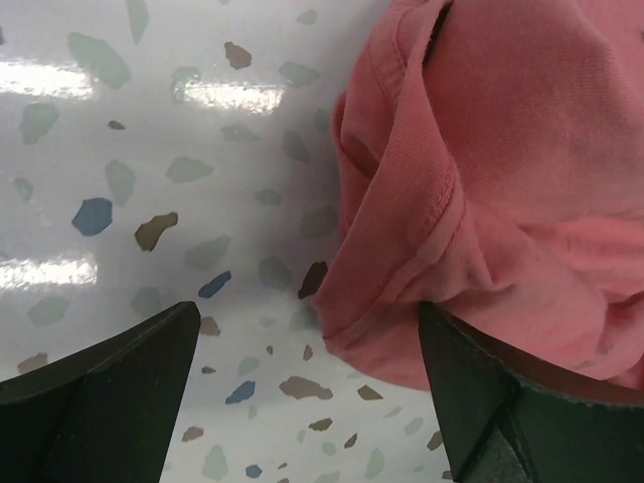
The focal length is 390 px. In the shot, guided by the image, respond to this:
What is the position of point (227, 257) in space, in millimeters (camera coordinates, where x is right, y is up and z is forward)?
(-43, -5, 169)

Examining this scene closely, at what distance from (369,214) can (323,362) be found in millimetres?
104

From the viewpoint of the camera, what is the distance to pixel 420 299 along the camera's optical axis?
141 mm

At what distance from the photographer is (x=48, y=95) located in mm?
132

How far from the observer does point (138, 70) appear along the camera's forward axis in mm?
139

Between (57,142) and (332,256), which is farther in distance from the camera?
(332,256)

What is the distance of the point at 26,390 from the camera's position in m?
0.070

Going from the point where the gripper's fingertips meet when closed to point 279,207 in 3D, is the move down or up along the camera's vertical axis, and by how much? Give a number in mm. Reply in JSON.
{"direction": "up", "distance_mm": 41}

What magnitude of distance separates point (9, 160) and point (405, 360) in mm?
165

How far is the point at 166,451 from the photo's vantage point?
117 millimetres

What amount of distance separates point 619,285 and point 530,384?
0.594ft

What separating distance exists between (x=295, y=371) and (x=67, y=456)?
0.131m

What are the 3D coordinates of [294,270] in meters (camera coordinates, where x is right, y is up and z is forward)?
(-0.016, -0.012, 0.182)

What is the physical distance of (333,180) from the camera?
0.178 metres

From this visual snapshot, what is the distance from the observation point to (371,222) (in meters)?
0.127

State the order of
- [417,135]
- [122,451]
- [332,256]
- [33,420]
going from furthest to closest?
[332,256]
[417,135]
[122,451]
[33,420]

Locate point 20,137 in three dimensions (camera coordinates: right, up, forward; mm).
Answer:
(-105, 37, 132)

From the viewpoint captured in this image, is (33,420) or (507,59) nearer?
(33,420)

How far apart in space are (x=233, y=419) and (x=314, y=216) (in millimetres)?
107

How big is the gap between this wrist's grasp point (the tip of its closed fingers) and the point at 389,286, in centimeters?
3.4

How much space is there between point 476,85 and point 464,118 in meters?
0.011

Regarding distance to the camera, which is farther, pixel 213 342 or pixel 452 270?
pixel 213 342

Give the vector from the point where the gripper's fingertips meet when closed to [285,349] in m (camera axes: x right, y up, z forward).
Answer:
(-0.013, -0.027, 0.043)

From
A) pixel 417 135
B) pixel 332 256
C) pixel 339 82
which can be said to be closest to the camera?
pixel 417 135

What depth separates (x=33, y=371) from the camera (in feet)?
0.274

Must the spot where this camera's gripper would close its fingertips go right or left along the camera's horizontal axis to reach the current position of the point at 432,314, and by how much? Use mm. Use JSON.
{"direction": "right", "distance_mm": 42}

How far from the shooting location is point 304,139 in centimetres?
16.8
